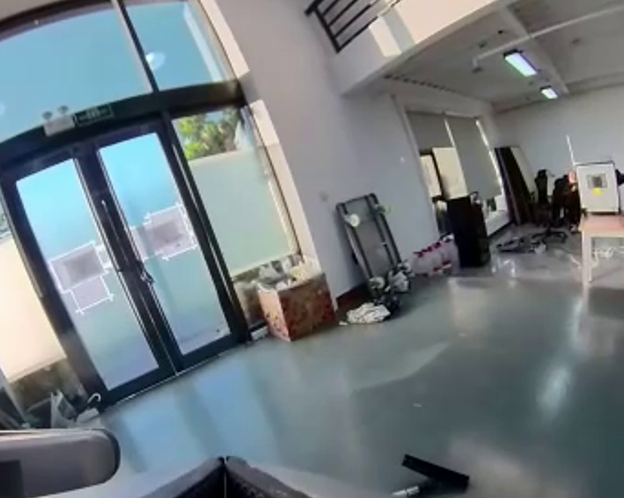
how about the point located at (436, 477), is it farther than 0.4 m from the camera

yes

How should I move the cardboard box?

Support it from underneath with both hands and keep it upright, since it's open and full.

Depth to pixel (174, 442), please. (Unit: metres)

1.27 m

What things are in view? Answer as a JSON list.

["glass double doors", "windows", "cardboard box", "folded metal frame", "large bottles", "black cabinet", "office chair", "table", "white box-shaped device", "ceiling lights", "railing"]

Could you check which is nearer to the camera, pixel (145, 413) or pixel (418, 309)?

pixel (145, 413)

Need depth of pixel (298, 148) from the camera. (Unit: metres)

3.07 m

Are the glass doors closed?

Yes, the glass double doors are closed.

